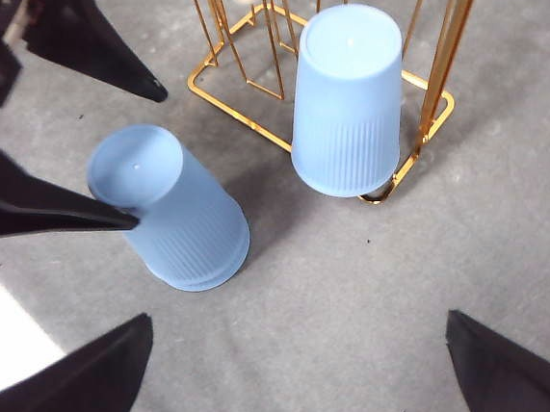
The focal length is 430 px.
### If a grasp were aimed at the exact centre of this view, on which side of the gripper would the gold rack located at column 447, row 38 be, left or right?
right

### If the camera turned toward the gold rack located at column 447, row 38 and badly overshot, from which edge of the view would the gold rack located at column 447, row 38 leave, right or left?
left

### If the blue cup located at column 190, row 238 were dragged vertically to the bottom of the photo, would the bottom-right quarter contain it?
no

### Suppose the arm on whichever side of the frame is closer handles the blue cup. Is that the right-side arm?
no

